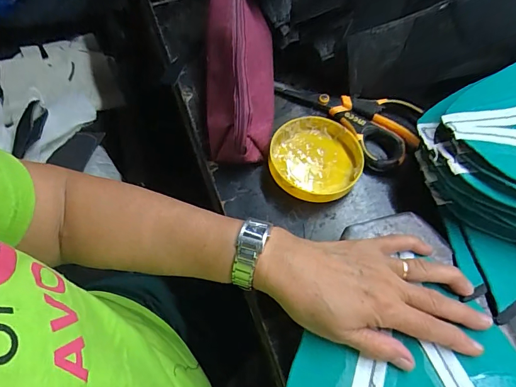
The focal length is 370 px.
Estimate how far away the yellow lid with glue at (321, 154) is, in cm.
38.1
